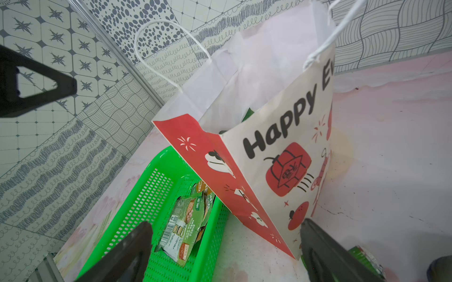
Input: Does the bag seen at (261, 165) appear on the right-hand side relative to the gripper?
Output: Yep.
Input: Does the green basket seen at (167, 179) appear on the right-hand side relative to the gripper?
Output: Nope.
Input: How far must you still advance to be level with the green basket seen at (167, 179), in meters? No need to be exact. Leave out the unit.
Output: 0.30
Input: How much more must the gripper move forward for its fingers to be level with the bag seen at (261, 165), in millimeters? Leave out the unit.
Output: 36
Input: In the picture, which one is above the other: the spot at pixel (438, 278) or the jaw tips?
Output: The jaw tips.
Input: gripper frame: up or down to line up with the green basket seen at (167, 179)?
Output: down
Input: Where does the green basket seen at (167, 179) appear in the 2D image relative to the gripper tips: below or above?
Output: Above.
